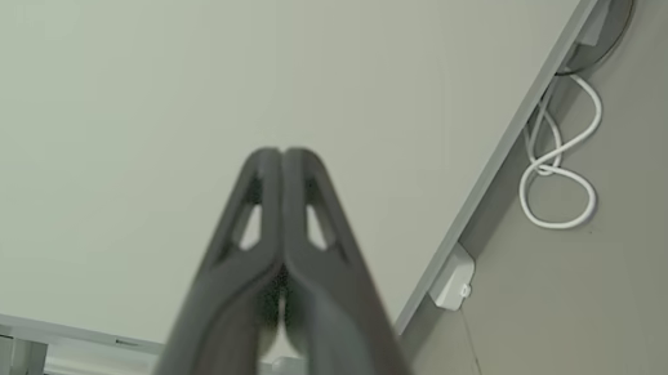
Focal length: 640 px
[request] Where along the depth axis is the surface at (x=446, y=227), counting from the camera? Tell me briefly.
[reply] Roughly 95.5 centimetres from the viewpoint.
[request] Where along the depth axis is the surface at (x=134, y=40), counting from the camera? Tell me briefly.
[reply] Roughly 72.1 centimetres from the viewpoint.
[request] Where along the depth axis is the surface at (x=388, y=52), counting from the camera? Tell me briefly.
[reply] Roughly 76.9 centimetres from the viewpoint.
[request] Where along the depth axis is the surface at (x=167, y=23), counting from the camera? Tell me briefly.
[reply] Roughly 71.4 centimetres from the viewpoint.
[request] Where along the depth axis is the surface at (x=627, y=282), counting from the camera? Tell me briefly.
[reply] Roughly 72.3 centimetres from the viewpoint.
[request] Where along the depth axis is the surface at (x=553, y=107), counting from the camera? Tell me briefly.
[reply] Roughly 90.4 centimetres from the viewpoint.
